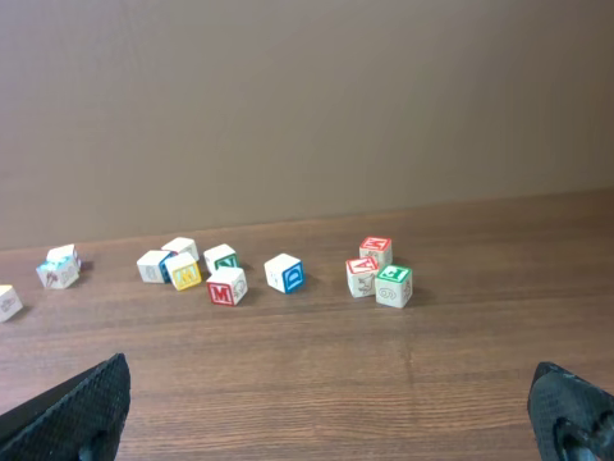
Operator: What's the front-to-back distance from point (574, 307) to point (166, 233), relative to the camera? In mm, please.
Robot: 283 millimeters.
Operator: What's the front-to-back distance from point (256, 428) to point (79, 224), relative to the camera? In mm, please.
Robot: 354 millimeters.
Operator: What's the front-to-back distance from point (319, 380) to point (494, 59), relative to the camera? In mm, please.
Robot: 197 millimeters.
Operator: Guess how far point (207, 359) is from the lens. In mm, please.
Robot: 385 millimeters.
